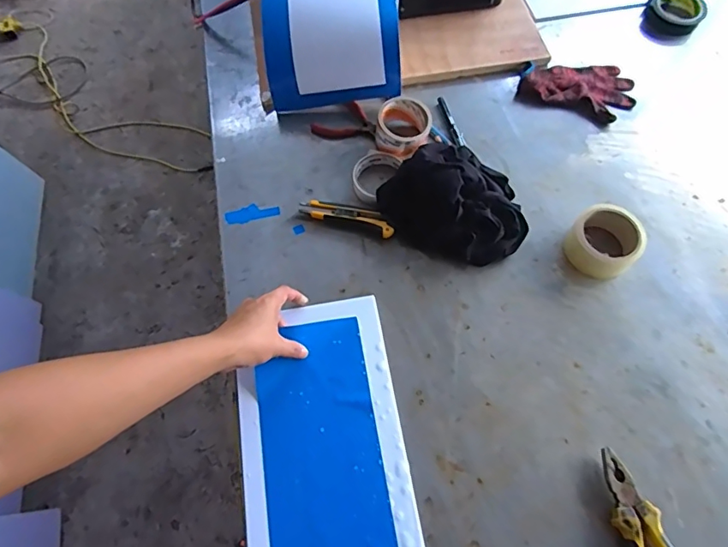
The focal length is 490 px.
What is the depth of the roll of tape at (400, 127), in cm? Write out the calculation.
Opposite edges: (403, 96), (404, 159)
Physical size ≈ 10.2 cm
Size in the image = √((404 - 403)² + (159 - 96)²) = 63 px
Distance = focal length · physical size / size in the image = 490 · 10.2 / 63 = 79.3 cm
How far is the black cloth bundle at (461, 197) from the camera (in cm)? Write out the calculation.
Opposite edges: (404, 160), (505, 258)
Physical size ≈ 20.9 cm
Size in the image = √((505 - 404)² + (258 - 160)²) = 141 px
Distance = focal length · physical size / size in the image = 490 · 20.9 / 141 = 72.6 cm
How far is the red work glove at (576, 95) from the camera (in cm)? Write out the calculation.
Opposite edges: (524, 71), (634, 106)
Physical size ≈ 20.3 cm
Size in the image = √((634 - 524)² + (106 - 71)²) = 115 px
Distance = focal length · physical size / size in the image = 490 · 20.3 / 115 = 86.5 cm
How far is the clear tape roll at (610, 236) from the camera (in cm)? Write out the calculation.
Opposite edges: (577, 269), (633, 214)
Physical size ≈ 11.4 cm
Size in the image = √((633 - 577)² + (269 - 214)²) = 78 px
Distance = focal length · physical size / size in the image = 490 · 11.4 / 78 = 71.6 cm
